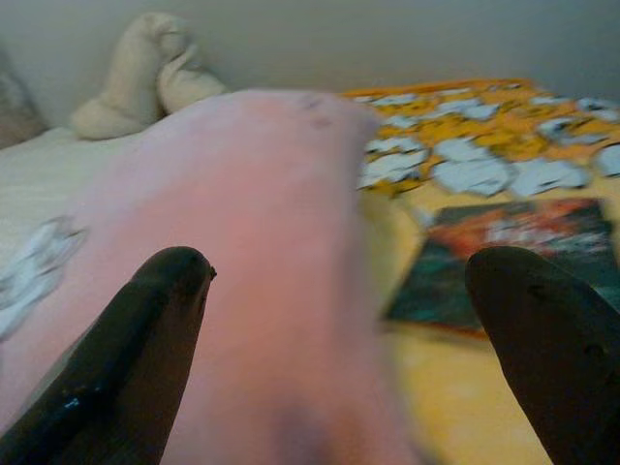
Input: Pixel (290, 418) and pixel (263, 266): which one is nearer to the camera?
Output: Pixel (290, 418)
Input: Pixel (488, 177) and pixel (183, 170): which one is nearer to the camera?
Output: Pixel (183, 170)
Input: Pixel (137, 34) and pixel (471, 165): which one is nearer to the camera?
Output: Pixel (471, 165)
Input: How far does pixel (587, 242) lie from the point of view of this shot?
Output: 30 centimetres
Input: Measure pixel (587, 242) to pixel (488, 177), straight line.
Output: 24 centimetres
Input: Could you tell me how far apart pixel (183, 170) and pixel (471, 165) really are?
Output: 46 centimetres
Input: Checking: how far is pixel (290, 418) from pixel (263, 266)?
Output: 6 centimetres
